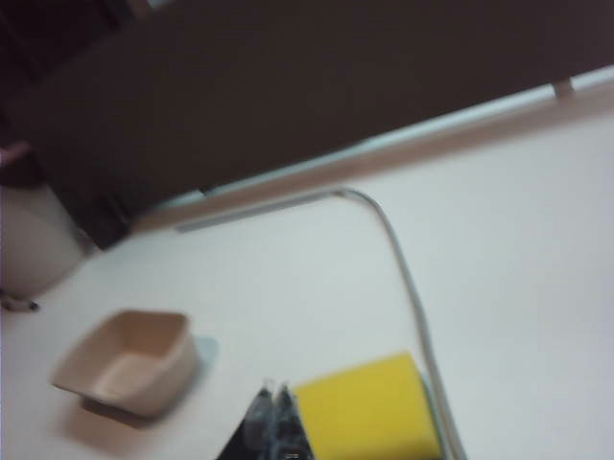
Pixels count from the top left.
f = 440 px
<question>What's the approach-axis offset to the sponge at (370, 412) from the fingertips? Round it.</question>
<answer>5 inches.</answer>
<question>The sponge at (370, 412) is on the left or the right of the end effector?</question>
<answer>Right.</answer>
